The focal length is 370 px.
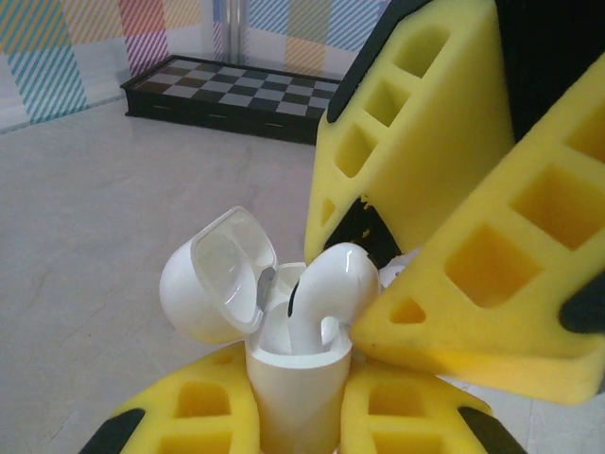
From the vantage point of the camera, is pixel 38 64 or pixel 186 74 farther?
pixel 186 74

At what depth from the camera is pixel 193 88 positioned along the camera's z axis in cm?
53.5

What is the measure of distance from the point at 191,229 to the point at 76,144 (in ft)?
0.748

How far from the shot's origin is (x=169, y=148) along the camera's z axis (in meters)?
0.471

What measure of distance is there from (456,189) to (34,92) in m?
0.588

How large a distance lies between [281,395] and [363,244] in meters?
0.036

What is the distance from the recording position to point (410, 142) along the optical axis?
0.235 ft

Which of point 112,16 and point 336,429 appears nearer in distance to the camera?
point 336,429

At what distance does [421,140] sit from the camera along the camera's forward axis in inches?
2.85

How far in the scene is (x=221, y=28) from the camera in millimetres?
753

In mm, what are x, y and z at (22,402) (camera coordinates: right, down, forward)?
(-162, 102, 216)

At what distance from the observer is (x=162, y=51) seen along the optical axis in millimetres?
649

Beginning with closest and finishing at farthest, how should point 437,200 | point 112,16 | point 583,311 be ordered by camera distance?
point 583,311, point 437,200, point 112,16

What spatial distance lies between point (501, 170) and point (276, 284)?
53 millimetres

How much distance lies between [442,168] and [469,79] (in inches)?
0.73

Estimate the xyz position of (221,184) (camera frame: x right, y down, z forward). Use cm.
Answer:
(-8.5, -4.9, 41.9)

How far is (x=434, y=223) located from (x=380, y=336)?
39 millimetres

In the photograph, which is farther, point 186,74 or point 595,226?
point 186,74

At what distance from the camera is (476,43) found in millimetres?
65

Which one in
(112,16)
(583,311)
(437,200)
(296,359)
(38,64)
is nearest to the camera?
(583,311)

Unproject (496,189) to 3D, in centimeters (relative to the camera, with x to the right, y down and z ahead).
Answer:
(2.9, -0.6, 5.3)

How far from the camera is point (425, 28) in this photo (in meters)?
0.072

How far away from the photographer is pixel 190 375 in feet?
0.229
